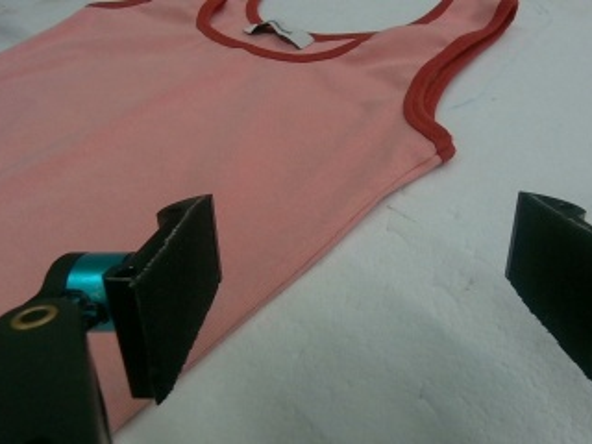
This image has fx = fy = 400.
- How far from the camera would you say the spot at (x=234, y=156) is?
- Approximately 19.5 centimeters.
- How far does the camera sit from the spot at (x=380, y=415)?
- Approximately 10.8 centimeters.
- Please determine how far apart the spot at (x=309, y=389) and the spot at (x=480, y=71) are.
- Approximately 20.3 centimeters.
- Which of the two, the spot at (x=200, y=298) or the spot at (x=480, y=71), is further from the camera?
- The spot at (x=480, y=71).
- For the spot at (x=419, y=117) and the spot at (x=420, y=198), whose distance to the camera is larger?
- The spot at (x=419, y=117).
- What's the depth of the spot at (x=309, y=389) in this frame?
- Approximately 11.6 centimeters.
